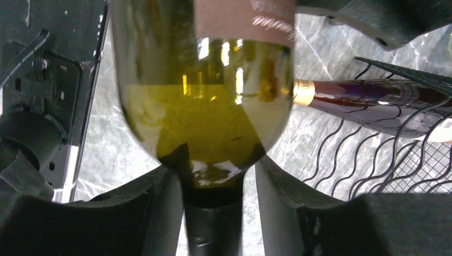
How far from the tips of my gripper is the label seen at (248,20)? Something like 97 mm.
